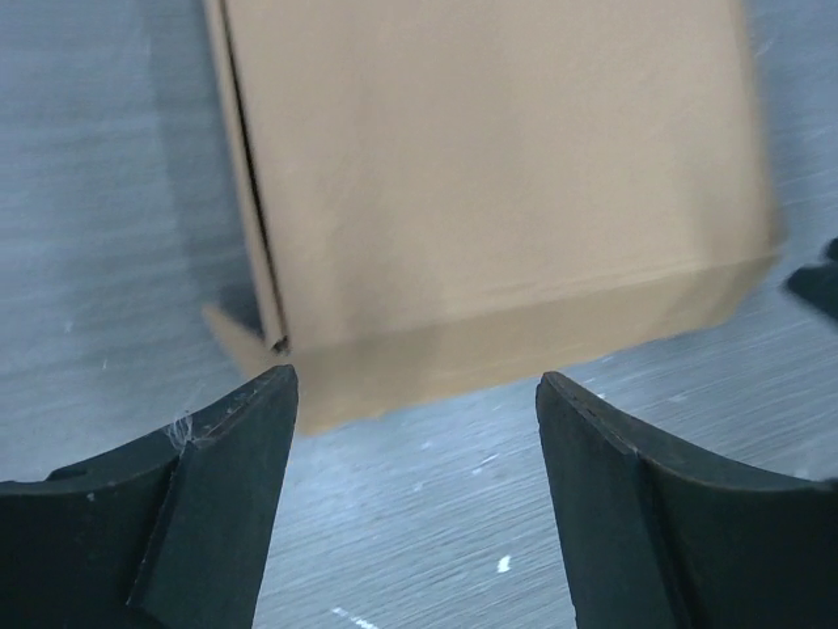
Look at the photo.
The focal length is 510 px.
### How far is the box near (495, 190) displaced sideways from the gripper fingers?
It comes to 3.4 cm to the right.

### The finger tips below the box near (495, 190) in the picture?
Yes.

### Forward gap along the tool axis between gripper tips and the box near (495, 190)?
I'd say 9.8 cm.

